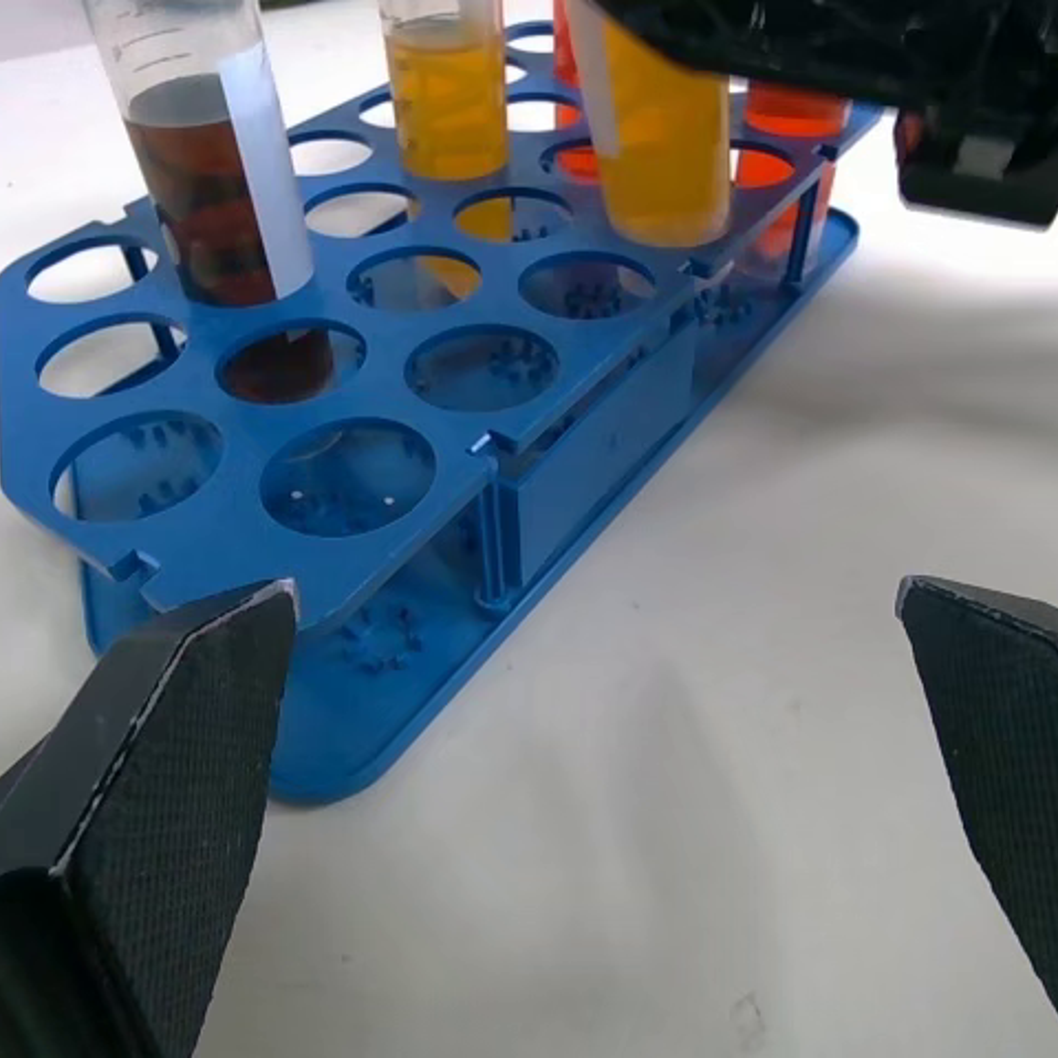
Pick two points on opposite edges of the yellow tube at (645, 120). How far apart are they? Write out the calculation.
True span ≈ 2.8 cm
Edges: (590, 130), (727, 107)
Span in the image = √((727 − 590)² + (130 − 107)²) = 139 px
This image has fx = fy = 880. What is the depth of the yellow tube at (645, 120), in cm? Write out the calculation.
Distance from the camera = focal length × true span ÷ span in the image = 880 × 2.8 ÷ 139 = 17.7 cm
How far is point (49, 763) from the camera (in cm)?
6.2
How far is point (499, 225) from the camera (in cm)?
21.7
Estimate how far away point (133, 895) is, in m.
0.062
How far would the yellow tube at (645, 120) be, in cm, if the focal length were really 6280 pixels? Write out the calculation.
Distance from the camera = focal length × true span ÷ span in the image = 6280 × 2.8 ÷ 139 = 126.5 cm
